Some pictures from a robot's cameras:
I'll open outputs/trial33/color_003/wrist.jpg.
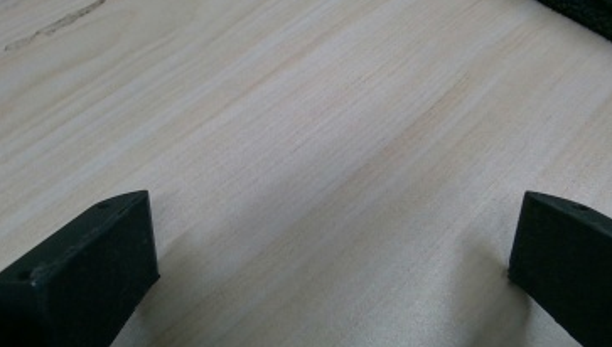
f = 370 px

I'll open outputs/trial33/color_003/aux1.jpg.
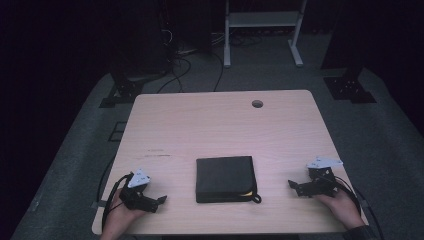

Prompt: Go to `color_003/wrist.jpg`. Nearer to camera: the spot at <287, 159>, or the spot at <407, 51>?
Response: The spot at <287, 159> is the nearer one.

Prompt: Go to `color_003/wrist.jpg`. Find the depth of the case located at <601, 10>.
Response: I'd estimate 13.5 cm.

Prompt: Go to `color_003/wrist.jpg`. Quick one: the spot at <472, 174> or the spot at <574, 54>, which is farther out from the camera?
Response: The spot at <574, 54> is the more distant one.

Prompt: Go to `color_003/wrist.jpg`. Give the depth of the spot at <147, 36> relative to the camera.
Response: I'd say 13.6 cm.

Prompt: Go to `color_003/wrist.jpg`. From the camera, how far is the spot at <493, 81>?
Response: It's 12.7 cm away.

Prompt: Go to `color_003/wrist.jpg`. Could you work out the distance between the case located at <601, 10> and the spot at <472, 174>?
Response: About 8.6 cm.

